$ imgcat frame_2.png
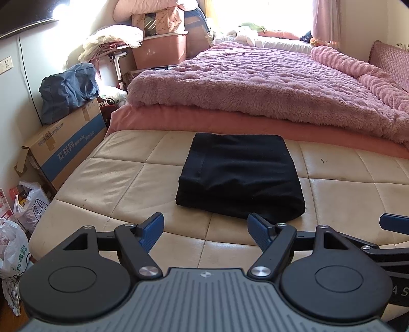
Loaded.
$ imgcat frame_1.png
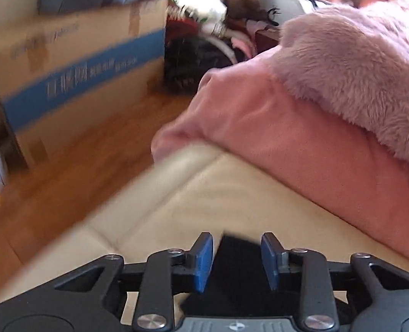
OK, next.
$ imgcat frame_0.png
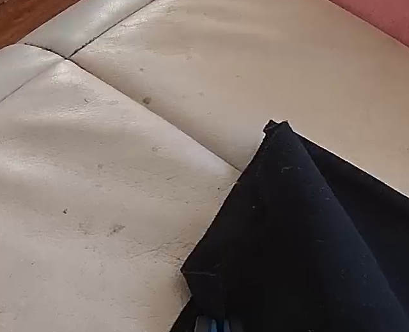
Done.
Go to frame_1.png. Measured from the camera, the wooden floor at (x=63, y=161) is 84.7 cm away.
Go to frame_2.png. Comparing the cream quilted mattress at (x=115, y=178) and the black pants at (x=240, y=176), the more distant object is the cream quilted mattress.
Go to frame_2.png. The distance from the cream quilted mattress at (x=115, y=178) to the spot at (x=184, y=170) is 18.5 cm.
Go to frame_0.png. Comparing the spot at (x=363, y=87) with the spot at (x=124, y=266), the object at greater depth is the spot at (x=363, y=87).
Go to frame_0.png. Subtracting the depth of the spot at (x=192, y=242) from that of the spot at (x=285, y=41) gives 8.2 cm.
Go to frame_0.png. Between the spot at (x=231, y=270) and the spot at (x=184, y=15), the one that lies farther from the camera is the spot at (x=184, y=15).
